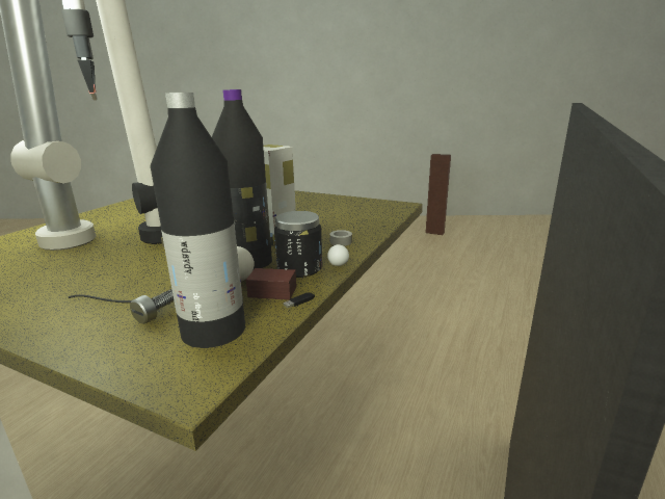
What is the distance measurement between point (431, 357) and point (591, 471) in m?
1.551

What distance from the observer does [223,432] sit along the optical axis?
4.530 ft

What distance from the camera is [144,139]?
86.1cm

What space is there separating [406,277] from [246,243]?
1.822 m

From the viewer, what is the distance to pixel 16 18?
2.501 feet

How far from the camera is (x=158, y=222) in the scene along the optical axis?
906 millimetres

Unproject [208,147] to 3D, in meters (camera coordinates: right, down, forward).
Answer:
(-0.142, -0.117, 0.476)

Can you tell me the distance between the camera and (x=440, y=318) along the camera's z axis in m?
2.022

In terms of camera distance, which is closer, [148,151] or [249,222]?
[249,222]

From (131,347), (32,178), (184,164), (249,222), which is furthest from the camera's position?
(32,178)

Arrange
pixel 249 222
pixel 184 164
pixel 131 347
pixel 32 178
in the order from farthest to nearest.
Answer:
pixel 32 178 → pixel 249 222 → pixel 131 347 → pixel 184 164

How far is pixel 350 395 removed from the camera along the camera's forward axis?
1.535m

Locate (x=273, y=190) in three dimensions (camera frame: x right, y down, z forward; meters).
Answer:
(-0.124, -0.124, 0.878)

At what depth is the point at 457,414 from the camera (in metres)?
1.439

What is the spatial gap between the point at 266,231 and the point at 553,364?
50.0 cm

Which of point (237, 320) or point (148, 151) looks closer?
point (237, 320)

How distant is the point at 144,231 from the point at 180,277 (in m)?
0.448

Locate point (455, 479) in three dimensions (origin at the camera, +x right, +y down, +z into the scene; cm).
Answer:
(35.6, 66.5, 120.3)

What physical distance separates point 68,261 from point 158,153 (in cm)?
50.2

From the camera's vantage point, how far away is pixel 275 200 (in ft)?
2.917

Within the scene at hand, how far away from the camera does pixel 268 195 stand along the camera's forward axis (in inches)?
34.70

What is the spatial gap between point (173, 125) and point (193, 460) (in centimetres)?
116.3
